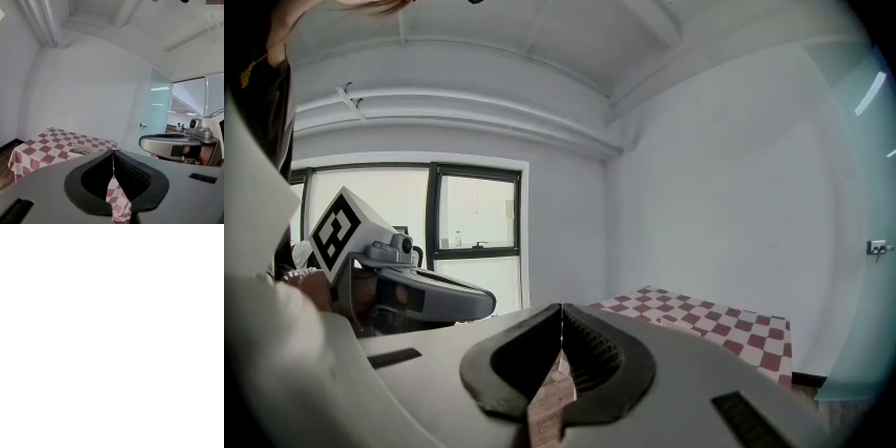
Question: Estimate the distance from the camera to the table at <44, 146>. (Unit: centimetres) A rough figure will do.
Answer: Approximately 49 cm.

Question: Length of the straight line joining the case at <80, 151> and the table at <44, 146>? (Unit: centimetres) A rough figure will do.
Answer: Approximately 26 cm.

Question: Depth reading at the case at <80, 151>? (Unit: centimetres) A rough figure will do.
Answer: Approximately 57 cm.

